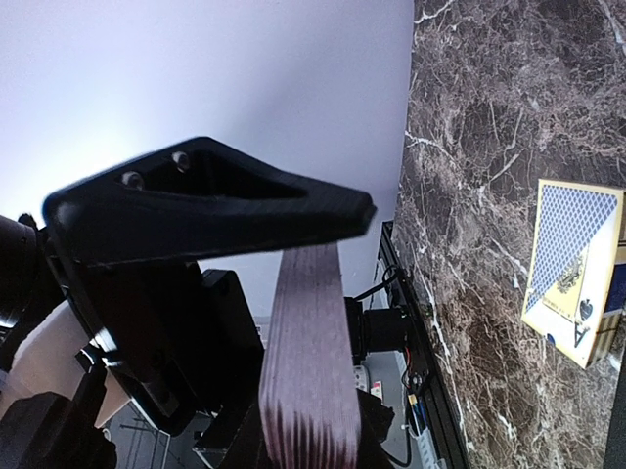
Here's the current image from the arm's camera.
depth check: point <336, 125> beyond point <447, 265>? Yes
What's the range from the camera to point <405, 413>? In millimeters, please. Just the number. 440
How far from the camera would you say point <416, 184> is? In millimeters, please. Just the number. 432
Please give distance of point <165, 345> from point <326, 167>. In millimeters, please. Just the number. 468
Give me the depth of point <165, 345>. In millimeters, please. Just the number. 108
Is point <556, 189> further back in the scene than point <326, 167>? No
